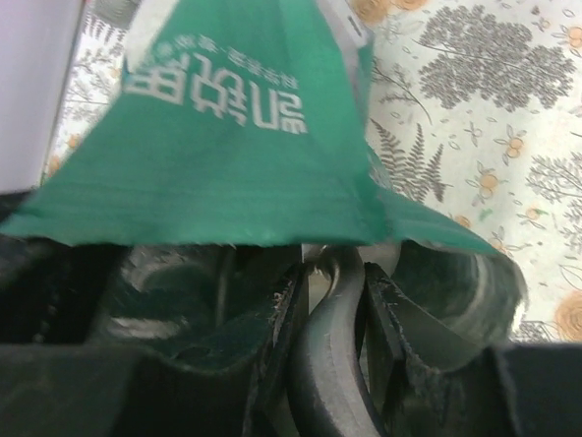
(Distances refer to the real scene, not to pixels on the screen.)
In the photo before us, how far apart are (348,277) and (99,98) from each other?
0.516 metres

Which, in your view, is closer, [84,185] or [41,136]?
[84,185]

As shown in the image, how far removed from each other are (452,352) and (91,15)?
0.631 m

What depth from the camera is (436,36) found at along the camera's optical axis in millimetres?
360

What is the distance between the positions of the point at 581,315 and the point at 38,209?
0.341 m

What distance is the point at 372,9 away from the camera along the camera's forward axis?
0.390m

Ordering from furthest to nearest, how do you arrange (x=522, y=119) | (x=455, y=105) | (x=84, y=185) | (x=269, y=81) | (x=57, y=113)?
(x=57, y=113) → (x=455, y=105) → (x=522, y=119) → (x=269, y=81) → (x=84, y=185)

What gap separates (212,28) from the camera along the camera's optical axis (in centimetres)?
15.4

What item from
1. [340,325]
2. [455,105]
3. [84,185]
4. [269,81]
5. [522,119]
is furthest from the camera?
[455,105]

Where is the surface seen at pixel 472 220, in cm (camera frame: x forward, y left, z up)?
(33.5, -14.9, -0.2)

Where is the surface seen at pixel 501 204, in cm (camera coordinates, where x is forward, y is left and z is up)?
(32.6, -17.0, 1.2)

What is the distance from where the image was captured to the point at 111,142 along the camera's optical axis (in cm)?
12.7

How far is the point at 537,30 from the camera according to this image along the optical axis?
0.323 m

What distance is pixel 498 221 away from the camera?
32.5cm

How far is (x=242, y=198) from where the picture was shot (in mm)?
127

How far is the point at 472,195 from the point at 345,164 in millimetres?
233

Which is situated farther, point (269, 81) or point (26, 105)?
point (26, 105)

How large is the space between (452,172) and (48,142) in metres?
0.530

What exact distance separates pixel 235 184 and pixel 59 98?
1.915 ft

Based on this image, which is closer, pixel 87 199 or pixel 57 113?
pixel 87 199

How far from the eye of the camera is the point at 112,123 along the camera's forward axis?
12.9 centimetres

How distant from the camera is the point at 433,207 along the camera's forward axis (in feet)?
1.151

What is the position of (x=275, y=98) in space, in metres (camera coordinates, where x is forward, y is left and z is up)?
(0.154, 0.005, 0.043)
